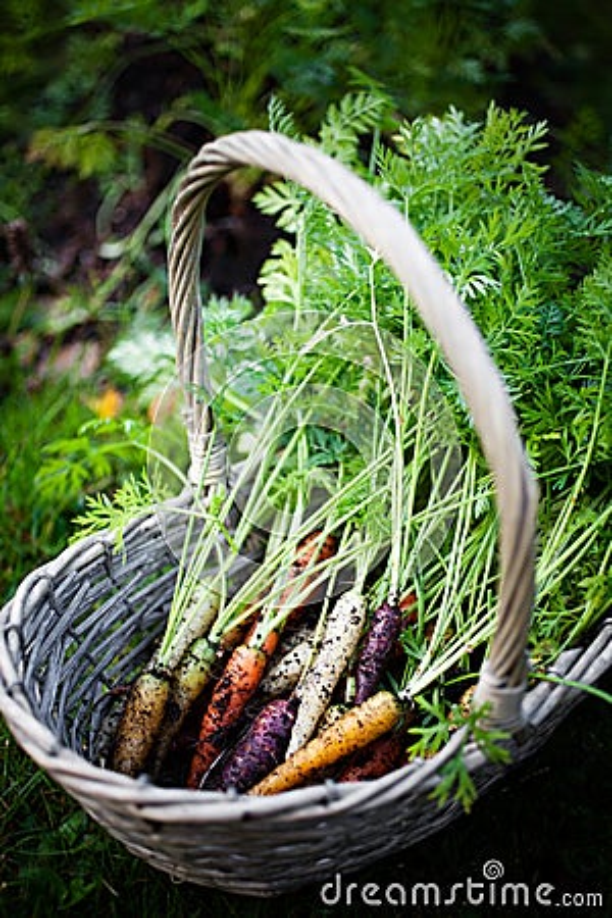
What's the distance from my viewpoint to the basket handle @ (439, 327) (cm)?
84.4 centimetres

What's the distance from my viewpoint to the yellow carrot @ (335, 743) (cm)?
98.8 centimetres

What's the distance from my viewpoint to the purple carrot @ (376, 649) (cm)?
102.1 centimetres

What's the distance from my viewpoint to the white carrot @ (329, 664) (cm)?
103.6 centimetres

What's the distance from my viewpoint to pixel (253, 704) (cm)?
107.0 centimetres

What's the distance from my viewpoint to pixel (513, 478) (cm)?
83.4 centimetres

